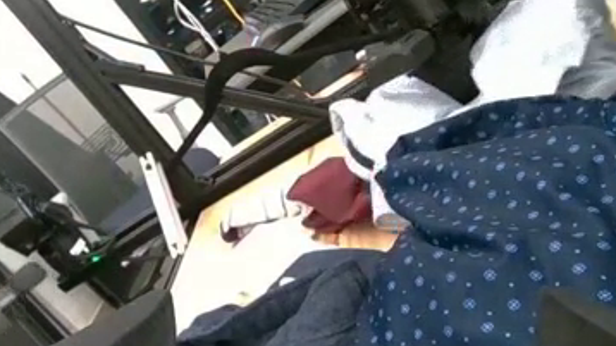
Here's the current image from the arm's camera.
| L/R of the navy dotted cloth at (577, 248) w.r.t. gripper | right |
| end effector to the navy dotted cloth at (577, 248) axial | 0.105m |
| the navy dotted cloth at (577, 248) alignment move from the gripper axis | 0.094m to the right, 0.033m down |
